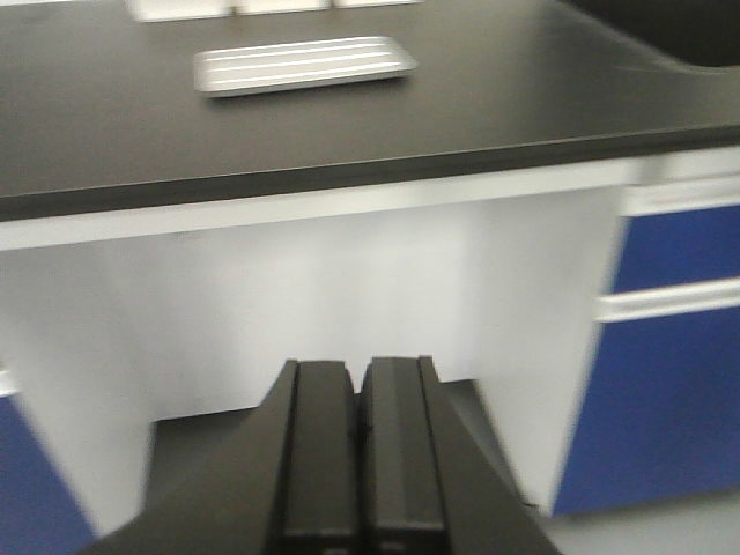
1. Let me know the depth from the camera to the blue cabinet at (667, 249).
Approximately 63 centimeters.
